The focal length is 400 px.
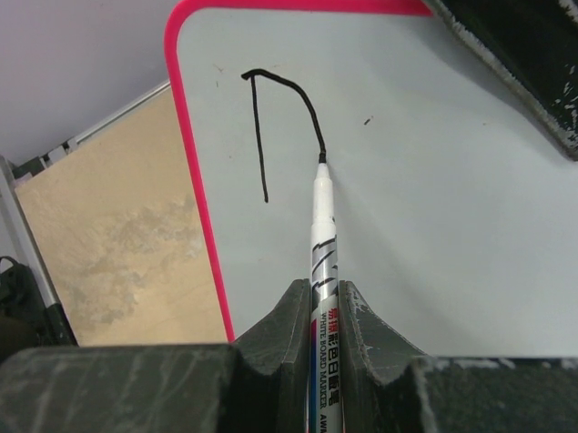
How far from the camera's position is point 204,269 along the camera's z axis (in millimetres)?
415

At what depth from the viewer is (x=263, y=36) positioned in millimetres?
149

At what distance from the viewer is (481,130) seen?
137 millimetres

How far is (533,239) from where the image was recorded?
149 mm

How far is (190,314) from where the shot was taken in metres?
0.395

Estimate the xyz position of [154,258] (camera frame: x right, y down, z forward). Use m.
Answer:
(-0.141, 0.045, 0.435)

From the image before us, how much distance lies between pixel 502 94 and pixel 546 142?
0.024m

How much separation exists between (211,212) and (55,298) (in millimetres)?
327

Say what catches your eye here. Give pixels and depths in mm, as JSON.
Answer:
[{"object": "marker", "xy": [320, 227], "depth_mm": 136}, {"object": "black stroke", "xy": [259, 135], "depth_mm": 169}]

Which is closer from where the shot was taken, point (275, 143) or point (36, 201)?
point (275, 143)

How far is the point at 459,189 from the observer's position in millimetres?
150

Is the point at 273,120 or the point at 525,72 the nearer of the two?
the point at 525,72

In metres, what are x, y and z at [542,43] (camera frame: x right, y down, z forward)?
(0.074, -0.051, 0.108)

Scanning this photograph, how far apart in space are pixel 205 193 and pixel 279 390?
5.69 inches

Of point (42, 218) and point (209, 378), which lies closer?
point (209, 378)

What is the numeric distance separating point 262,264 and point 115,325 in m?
0.268

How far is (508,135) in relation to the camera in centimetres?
13.4

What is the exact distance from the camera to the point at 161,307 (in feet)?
1.334
